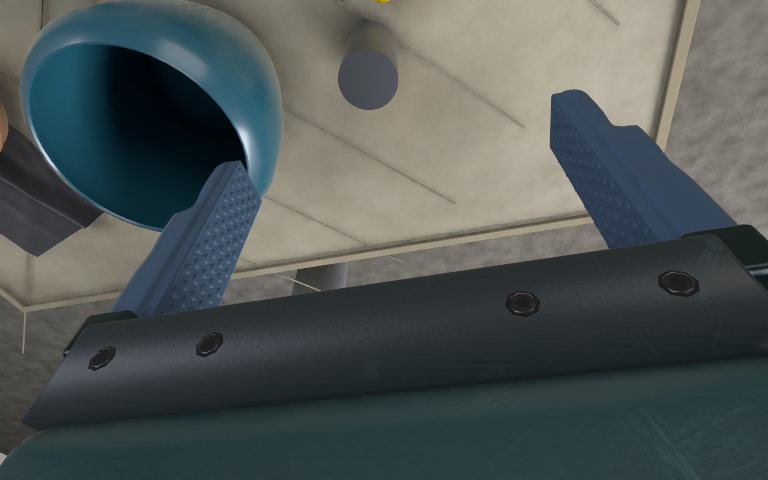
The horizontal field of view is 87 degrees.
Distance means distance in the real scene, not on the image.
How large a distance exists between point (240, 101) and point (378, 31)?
168 mm

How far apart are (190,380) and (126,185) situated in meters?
0.447

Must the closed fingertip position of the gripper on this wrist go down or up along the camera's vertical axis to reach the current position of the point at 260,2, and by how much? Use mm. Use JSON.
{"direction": "up", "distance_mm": 216}

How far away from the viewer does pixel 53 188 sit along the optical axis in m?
0.580

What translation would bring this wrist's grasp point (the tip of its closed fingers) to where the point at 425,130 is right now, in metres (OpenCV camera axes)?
(0.050, -0.107, 0.368)

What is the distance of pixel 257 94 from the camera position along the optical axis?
34.1 centimetres

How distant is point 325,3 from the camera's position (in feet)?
1.396

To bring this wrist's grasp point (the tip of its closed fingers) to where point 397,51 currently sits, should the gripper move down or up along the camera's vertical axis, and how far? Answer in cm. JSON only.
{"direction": "up", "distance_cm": 16.8}

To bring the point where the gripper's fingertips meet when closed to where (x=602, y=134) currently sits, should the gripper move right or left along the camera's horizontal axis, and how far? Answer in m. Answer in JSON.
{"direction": "right", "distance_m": 0.055}

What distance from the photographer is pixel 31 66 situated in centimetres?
30.2

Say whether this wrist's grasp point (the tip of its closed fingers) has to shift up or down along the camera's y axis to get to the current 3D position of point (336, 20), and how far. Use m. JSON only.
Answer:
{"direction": "up", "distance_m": 0.203}

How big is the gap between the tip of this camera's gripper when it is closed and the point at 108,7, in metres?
0.285

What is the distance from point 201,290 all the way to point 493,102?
1.493 ft

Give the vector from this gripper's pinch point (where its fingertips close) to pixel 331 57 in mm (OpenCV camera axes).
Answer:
(-62, -174, 312)

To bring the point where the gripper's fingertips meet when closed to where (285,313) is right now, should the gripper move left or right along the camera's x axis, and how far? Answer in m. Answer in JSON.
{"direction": "left", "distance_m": 0.019}

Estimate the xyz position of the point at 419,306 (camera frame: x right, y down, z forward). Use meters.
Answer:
(0.006, 0.010, 0.063)

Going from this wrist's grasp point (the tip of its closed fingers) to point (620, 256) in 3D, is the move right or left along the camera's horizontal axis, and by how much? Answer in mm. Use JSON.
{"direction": "right", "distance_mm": 33}

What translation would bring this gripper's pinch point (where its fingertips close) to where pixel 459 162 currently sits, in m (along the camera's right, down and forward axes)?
(0.098, -0.072, 0.397)

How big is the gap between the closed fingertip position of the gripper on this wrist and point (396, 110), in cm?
37.4

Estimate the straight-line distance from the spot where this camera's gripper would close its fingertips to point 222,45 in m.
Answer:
0.255
